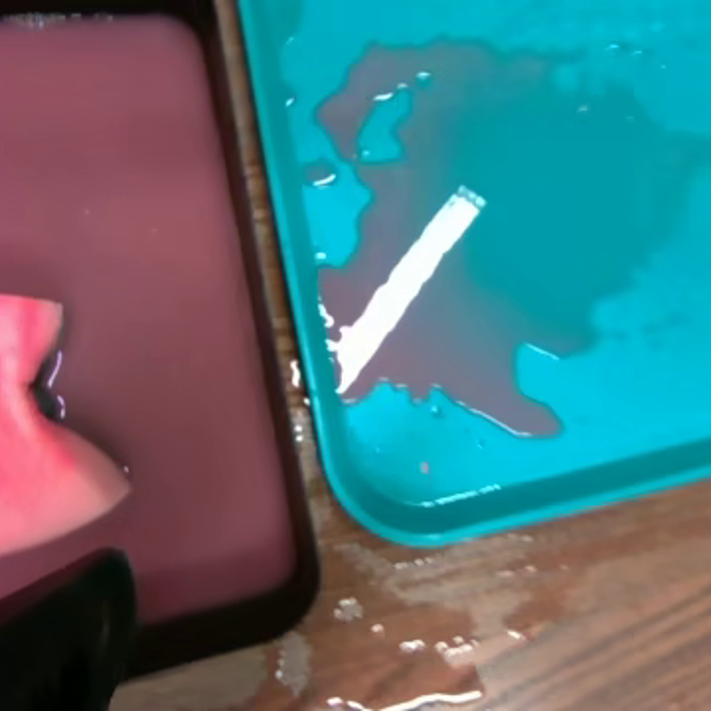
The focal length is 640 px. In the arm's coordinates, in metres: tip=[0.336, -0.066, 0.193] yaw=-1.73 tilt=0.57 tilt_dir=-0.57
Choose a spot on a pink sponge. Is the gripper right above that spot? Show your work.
Pink sponge: at (0, 417)
Where the gripper would land: (337, 463)
Offset right in the picture: about -0.122 m
Offset up in the picture: about 0.020 m
Picture right, in the arm's axes = (cos(yaw), sin(yaw)) = (cos(-1.73), sin(-1.73)) = (-0.159, -0.987)
Picture up, in the arm's axes = (-sin(yaw), cos(yaw)) = (0.987, -0.159)
Move = offset right * picture right + offset up * picture up = -0.122 * (-0.159, -0.987) + 0.020 * (0.987, -0.159) = (0.039, 0.117) m
Target = tip + move = (0.336, -0.066) + (0.039, 0.117) = (0.375, 0.051) m
Distance to move = sqrt(0.039^2 + 0.117^2) = 0.123 m
Lined up (within 0.02 m)? 0.123 >= 0.02, so no
